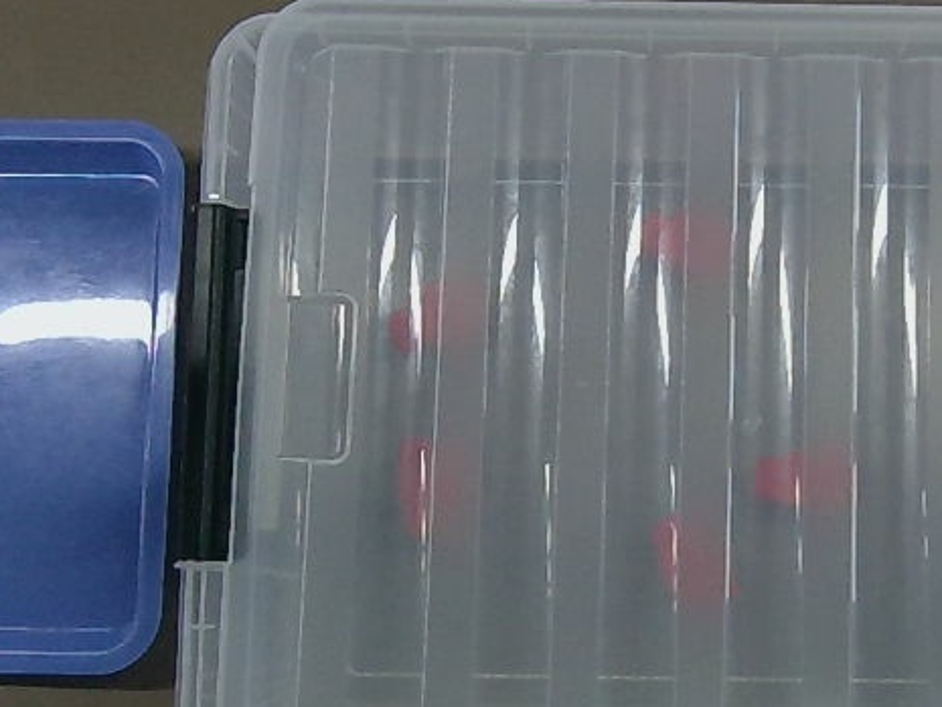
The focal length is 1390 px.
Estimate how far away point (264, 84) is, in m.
0.698
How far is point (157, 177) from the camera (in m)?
0.850
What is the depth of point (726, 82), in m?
0.703
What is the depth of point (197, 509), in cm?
67.8
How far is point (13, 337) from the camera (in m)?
0.854
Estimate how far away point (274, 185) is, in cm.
69.6
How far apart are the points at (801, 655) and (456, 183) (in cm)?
29.0
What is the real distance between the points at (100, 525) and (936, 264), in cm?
51.9
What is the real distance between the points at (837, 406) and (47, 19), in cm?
57.1
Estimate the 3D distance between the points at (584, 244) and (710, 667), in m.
0.218
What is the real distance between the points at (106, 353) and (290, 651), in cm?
28.5
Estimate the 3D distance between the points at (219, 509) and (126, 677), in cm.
22.3
